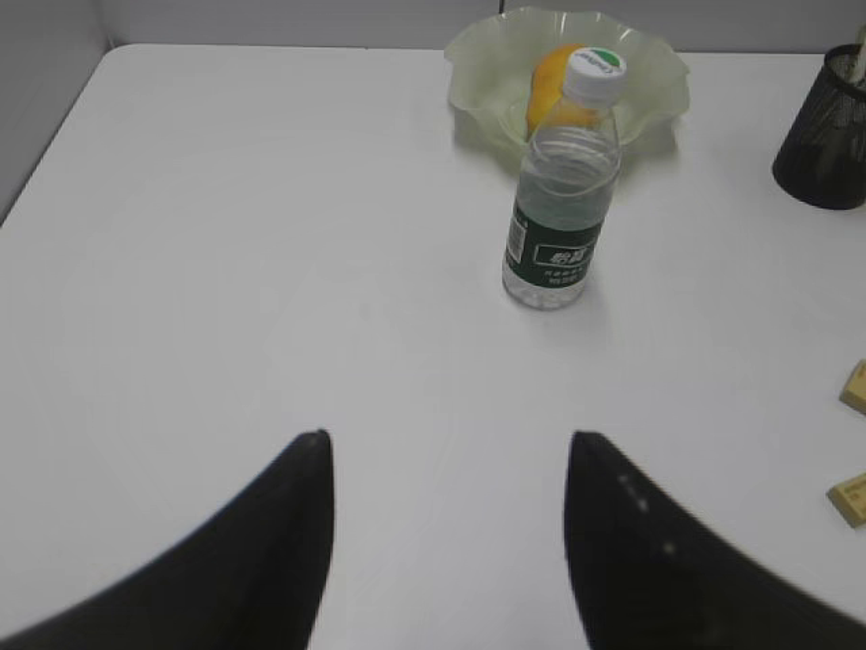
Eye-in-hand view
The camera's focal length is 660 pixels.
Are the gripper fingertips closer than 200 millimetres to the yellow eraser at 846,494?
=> no
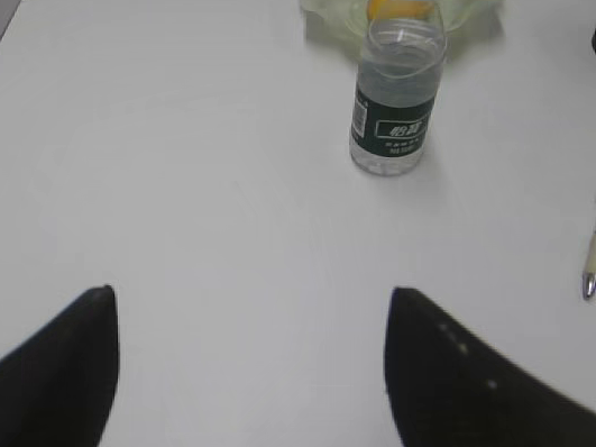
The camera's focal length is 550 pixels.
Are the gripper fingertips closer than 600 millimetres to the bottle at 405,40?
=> yes
